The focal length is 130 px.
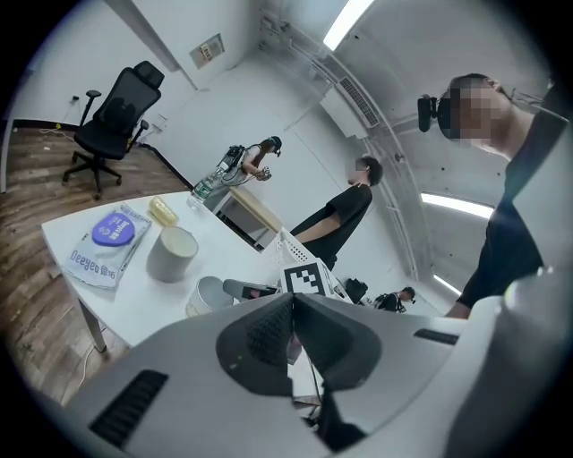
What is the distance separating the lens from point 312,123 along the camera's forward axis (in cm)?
221.3

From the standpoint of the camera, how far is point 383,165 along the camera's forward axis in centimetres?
242.5

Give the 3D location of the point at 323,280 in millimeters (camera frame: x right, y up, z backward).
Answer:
(48, -72, -180)

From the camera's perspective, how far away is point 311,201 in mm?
2715

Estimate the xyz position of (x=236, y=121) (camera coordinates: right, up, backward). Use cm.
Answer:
(-93.6, 193.9, -195.8)

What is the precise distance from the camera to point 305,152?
2.384 m

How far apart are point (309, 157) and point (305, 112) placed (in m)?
0.918

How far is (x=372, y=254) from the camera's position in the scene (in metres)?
3.433

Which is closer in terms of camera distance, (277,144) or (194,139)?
(277,144)

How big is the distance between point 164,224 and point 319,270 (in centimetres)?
40.3

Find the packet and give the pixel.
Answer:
(106,243)

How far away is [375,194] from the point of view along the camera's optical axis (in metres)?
2.906

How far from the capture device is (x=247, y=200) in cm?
165.0

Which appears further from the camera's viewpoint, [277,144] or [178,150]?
[178,150]

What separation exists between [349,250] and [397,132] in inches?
109.24

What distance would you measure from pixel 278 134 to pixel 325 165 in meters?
1.086

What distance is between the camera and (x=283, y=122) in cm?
211.8

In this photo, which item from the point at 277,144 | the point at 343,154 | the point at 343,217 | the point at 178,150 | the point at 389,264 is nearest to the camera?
the point at 343,217
